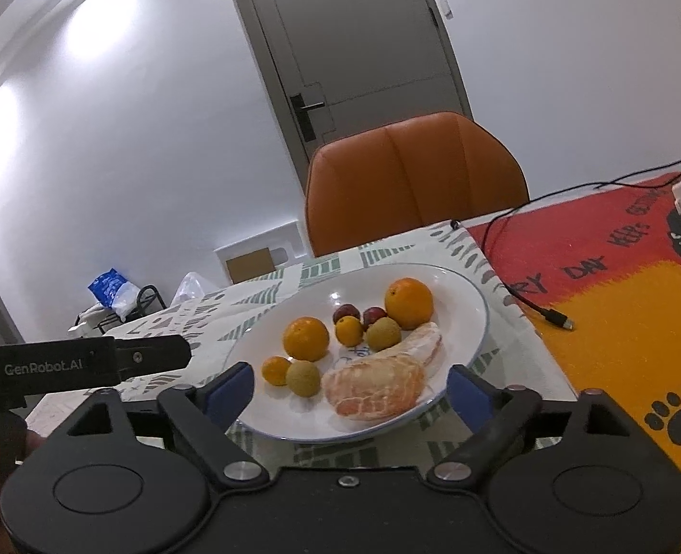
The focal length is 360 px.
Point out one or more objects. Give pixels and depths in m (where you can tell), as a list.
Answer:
- peeled orange (375,390): 0.210 m
- white plate (458,285): 0.274 m
- black cable (555,316)
- yellow-green fruit (304,378): 0.255 m

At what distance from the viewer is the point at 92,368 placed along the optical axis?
0.117 meters

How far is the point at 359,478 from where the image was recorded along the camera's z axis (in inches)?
2.17

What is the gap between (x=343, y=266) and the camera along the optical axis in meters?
0.479

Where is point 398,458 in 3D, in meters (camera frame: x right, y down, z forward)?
(0.034, 0.107, 0.190)

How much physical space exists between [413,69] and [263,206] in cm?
98.3

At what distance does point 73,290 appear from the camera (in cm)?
188.3

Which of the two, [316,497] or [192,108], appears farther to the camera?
[192,108]

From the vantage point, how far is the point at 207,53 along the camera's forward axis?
4.602ft

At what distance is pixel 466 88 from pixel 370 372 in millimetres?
1652

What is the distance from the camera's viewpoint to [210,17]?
1.323m

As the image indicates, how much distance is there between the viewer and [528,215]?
1.467ft

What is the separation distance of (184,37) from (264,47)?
0.435 m

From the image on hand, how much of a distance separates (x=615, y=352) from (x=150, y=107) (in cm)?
197.5

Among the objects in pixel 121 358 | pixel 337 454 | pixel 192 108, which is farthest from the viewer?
pixel 192 108

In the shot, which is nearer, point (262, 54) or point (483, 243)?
point (483, 243)

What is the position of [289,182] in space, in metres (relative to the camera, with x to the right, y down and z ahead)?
(-0.247, -0.456, 1.669)

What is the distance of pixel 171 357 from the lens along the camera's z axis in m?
0.159
